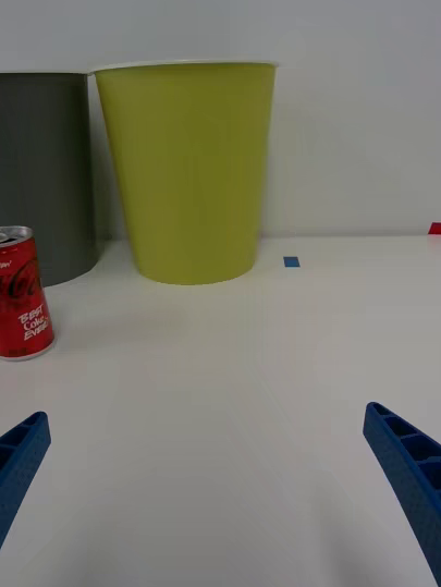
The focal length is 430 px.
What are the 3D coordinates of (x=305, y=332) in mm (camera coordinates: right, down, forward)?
(78, 36, 395)

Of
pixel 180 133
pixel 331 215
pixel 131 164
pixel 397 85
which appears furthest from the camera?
pixel 331 215

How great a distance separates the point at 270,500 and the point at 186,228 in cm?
30.4

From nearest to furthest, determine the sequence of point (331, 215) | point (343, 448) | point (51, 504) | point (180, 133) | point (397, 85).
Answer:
point (51, 504), point (343, 448), point (180, 133), point (397, 85), point (331, 215)

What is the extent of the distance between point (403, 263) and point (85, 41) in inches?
19.53

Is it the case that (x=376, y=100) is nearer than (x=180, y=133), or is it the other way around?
(x=180, y=133)

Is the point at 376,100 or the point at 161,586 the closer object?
the point at 161,586

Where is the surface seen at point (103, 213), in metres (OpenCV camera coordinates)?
(-0.178, -0.121, 0.648)

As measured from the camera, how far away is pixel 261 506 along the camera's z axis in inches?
8.99

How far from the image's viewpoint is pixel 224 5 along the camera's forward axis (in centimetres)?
52.2

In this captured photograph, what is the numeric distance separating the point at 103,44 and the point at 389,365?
0.51 meters

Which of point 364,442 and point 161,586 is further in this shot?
point 364,442

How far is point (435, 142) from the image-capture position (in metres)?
0.60

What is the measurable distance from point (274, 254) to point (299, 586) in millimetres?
442

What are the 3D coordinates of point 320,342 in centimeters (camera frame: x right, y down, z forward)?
(8.8, 4.3, 38.0)

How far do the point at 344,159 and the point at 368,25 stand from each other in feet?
0.53

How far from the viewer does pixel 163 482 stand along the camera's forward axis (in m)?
0.24

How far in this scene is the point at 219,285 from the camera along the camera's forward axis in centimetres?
49.6

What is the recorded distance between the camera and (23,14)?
525 mm

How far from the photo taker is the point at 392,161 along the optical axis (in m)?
0.61

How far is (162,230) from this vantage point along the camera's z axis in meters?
0.47

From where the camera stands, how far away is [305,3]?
522mm

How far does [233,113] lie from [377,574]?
1.248 ft
